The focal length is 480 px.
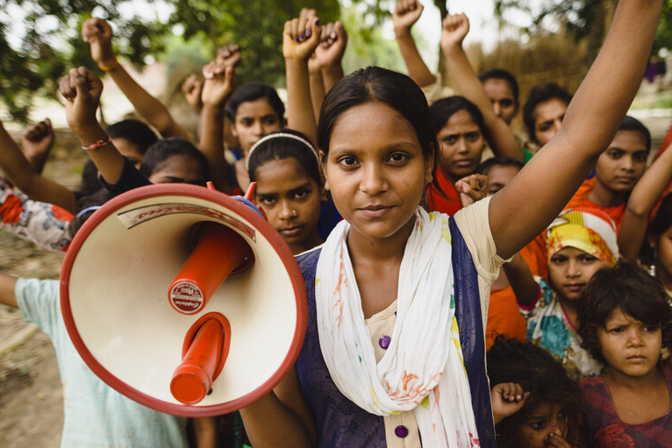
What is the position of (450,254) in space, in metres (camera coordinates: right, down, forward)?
(0.27, 0.07, 1.12)

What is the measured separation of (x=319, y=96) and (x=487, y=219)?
1.60 metres

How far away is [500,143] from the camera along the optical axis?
278cm

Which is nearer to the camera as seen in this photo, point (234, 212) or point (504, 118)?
point (234, 212)

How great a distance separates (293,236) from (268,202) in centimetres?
18

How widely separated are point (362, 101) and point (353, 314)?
501 mm

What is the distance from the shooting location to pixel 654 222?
2.27m

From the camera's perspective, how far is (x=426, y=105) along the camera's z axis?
46.8 inches

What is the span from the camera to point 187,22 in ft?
21.3

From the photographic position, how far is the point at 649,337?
170cm

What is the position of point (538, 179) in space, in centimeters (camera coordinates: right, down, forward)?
(43, -10, 101)

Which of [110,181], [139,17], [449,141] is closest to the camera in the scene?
[110,181]

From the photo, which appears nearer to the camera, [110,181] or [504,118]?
[110,181]

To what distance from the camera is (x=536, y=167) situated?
3.35 ft

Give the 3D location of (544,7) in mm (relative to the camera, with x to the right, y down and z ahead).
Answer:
(3730, -3879, 8313)

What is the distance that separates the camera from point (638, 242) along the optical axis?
224cm

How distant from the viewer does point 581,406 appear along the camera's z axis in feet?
5.57

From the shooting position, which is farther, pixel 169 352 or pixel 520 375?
pixel 520 375

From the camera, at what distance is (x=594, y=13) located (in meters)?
7.61

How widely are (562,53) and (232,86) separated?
7946 mm

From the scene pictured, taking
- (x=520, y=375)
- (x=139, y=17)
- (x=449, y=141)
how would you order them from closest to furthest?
1. (x=520, y=375)
2. (x=449, y=141)
3. (x=139, y=17)

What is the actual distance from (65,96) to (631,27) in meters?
1.76

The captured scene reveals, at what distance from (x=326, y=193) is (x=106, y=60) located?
1.44 m
